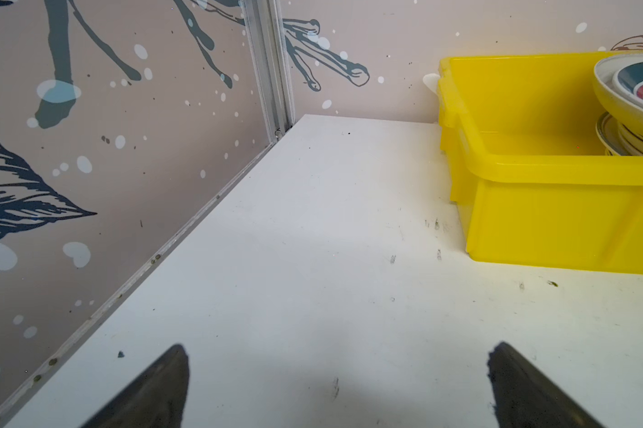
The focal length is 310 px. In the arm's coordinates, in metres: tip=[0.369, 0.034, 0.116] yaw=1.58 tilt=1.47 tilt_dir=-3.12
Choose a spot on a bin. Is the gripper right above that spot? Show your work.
Bin: at (610, 219)
Where the gripper would land: below the picture
Error right in the picture ≈ 0.185 m
Error up in the picture ≈ 0.108 m
Picture right, in the arm's axes = (cos(yaw), sin(yaw)) = (cos(1.58), sin(1.58)) = (-0.009, 1.000)
Picture up, in the arm's axes = (-sin(yaw), cos(yaw)) = (-1.000, -0.009)
Move = error right * picture right + error up * picture up = 0.185 * (-0.009, 1.000) + 0.108 * (-1.000, -0.009) = (-0.110, 0.184) m
New position = tip + move = (0.369, 0.034) + (-0.110, 0.184) = (0.259, 0.218) m
Length of the move = sqrt((-0.110)^2 + 0.184^2) = 0.214 m
Lined up (within 0.02 m)? 0.214 >= 0.02, so no
